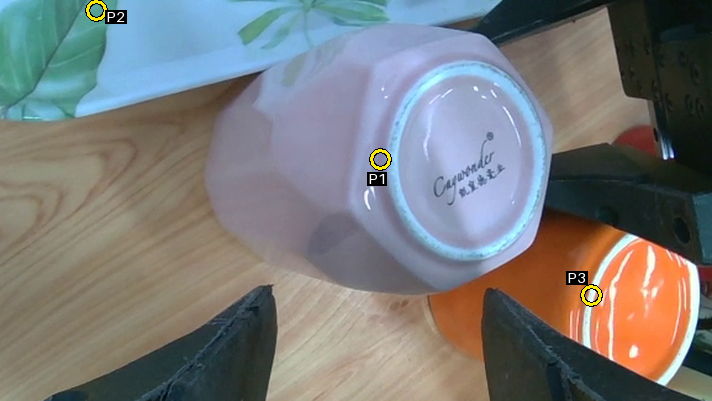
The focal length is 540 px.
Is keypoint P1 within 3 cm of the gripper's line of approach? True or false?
false
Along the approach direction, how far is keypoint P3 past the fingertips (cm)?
2.2 cm
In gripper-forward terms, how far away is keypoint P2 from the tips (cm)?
9.2 cm
